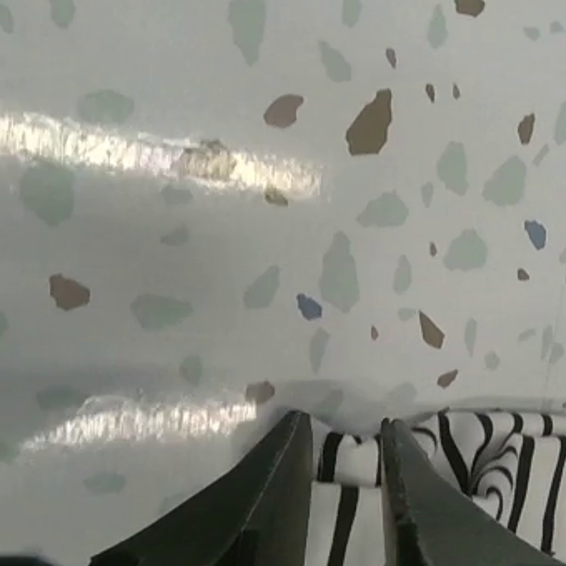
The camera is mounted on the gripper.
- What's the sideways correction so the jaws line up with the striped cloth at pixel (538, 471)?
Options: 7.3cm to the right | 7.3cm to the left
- 7.3cm to the right
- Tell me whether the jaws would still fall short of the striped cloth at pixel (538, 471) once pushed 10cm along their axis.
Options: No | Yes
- No
